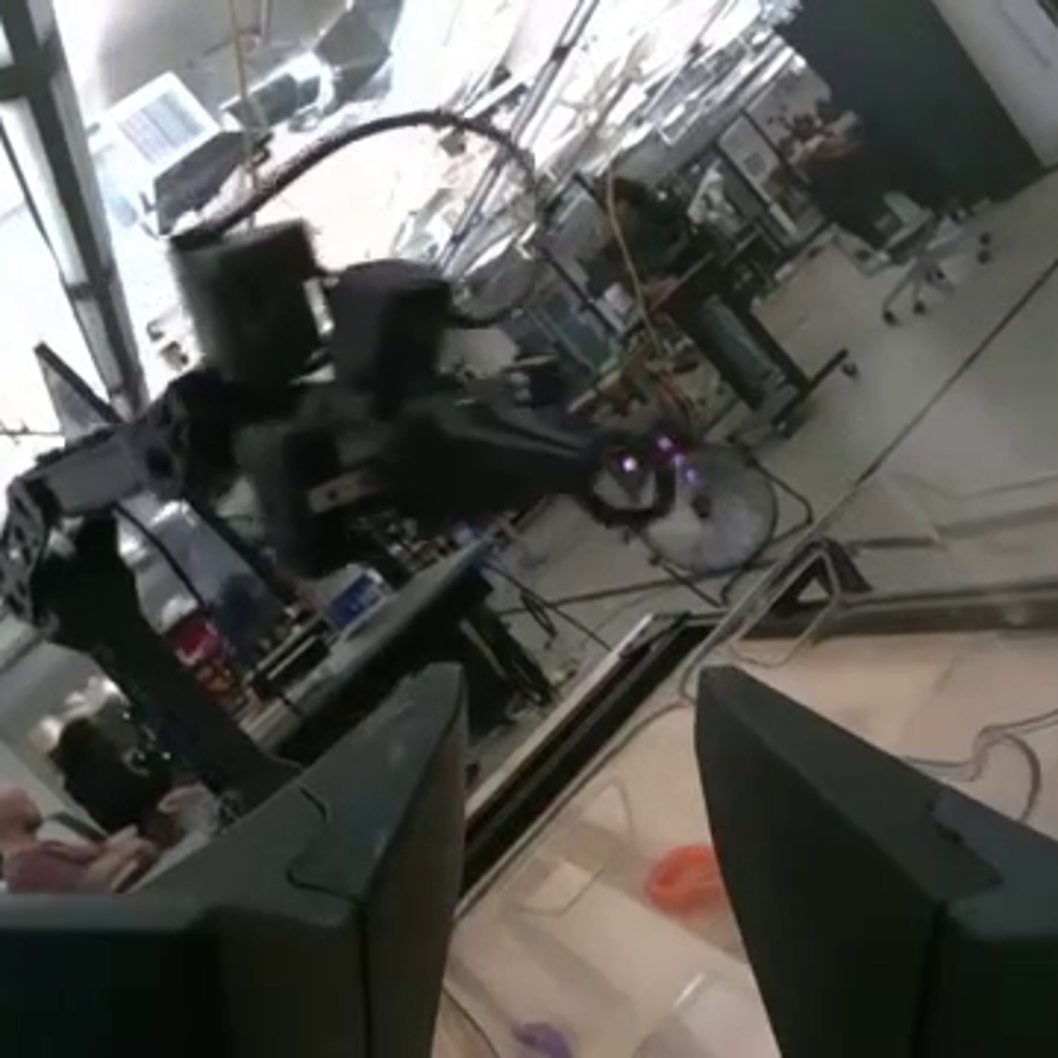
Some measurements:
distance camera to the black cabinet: 4468 millimeters.
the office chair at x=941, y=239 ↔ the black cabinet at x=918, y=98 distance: 664 millimeters.
